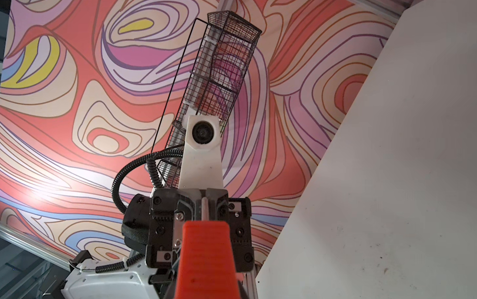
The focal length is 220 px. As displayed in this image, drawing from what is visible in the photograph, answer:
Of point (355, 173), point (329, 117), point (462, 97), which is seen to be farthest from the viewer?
point (329, 117)

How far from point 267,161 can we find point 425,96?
355 millimetres

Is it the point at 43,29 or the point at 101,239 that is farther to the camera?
the point at 101,239

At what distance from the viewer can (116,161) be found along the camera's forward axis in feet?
2.094

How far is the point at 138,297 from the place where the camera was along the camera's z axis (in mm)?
283

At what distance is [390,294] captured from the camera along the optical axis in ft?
0.954

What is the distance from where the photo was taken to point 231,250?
8.2 centimetres

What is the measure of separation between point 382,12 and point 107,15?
689mm

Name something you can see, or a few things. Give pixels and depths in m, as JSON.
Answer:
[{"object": "orange plastic padlock", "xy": [207, 277], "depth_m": 0.069}]

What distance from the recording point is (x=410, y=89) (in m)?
0.428

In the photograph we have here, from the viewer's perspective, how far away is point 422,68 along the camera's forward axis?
427 mm

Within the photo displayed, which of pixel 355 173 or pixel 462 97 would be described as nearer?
pixel 462 97

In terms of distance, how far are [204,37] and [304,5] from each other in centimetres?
25.8

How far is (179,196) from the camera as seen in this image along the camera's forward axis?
7.06 inches

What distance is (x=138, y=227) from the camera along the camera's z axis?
0.250m

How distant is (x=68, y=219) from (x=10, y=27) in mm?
568

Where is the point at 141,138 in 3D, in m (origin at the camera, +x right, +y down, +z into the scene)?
(-0.294, -0.031, 0.631)

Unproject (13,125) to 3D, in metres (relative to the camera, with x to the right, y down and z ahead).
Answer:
(-0.712, -0.072, 0.598)
